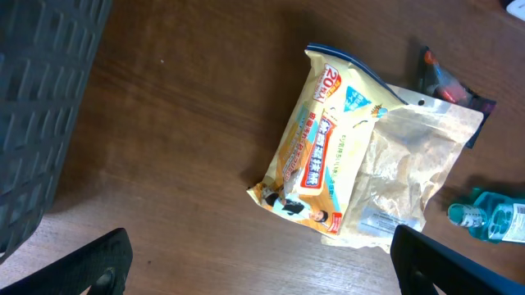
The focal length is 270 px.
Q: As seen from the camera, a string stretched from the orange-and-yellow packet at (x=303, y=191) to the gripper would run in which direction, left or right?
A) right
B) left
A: B)
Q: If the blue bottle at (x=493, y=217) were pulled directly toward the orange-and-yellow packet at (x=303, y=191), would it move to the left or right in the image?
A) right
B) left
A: B)
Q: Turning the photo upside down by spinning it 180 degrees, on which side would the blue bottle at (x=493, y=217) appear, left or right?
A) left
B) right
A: A)
